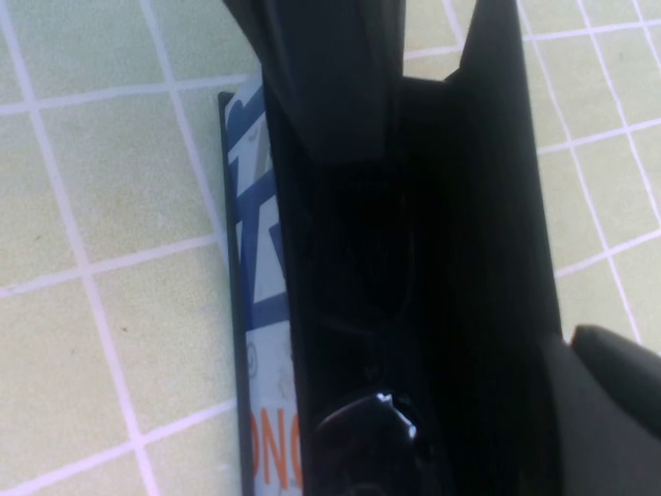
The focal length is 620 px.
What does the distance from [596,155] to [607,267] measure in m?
0.047

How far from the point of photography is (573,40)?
0.889 feet

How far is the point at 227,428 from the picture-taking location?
18.1cm

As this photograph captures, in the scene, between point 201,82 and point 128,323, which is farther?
point 201,82

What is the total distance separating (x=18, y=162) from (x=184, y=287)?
0.055 metres

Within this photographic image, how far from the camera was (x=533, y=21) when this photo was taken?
262mm

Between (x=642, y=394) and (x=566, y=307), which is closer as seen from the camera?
(x=642, y=394)

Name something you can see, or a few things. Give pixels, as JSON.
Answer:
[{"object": "glasses", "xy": [366, 423]}]

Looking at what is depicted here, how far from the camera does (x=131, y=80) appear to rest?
18.9 centimetres

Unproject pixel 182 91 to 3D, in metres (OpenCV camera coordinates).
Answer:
(-0.045, -0.053, 0.195)

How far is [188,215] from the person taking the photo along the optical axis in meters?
0.188

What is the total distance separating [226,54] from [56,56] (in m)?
0.052

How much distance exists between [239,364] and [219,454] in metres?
0.025

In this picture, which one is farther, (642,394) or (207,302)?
(207,302)

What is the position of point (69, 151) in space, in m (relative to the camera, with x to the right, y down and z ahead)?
(-0.072, -0.031, 0.177)

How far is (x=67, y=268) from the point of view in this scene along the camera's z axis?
0.170 metres

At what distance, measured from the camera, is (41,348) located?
0.163 m

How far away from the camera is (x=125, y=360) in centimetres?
17.2
